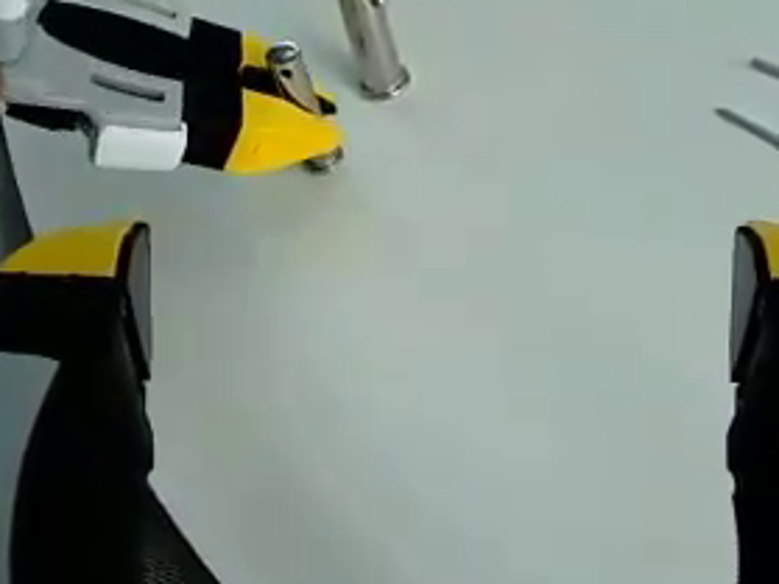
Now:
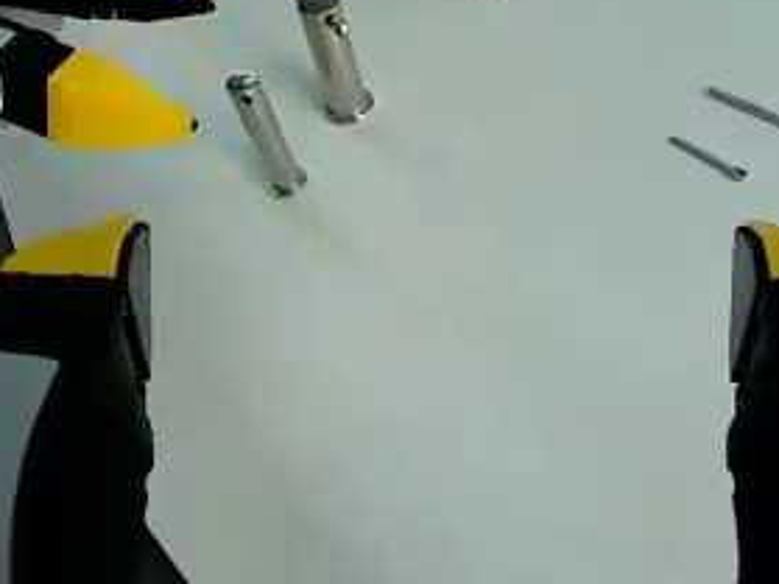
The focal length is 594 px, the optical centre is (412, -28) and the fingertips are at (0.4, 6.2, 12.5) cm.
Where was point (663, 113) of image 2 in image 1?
[702, 86]
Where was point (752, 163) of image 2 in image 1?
out of view
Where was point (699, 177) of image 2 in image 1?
[744, 148]
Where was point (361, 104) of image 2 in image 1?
[396, 80]
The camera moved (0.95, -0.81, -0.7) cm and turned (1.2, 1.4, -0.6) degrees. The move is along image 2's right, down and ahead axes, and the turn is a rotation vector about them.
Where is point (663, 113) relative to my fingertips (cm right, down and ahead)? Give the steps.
Same point in image 1: (702, 86)
Lens distortion: too large to triangulate
Depth by eye ≈ 25.2 cm
Right of the camera ≈ 11.6 cm
Down from the camera ≈ 6.5 cm
From the fingertips = (right, down, depth) - fingertips = (11.6, 6.5, 25.2) - (0.4, 6.2, 12.5) = (11.2, 0.3, 12.7) cm
Between the fingers? no
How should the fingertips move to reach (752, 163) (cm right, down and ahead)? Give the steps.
Same point in image 1: out of view, so can't triangulate
Depth by eye ≈ 21.3 cm
Right of the camera ≈ 14.4 cm
Down from the camera ≈ 8.1 cm
From the fingertips = (right, down, depth) - fingertips = (14.4, 8.1, 21.3) - (0.4, 6.2, 12.5) = (14.0, 1.9, 8.8) cm
Between the fingers? no
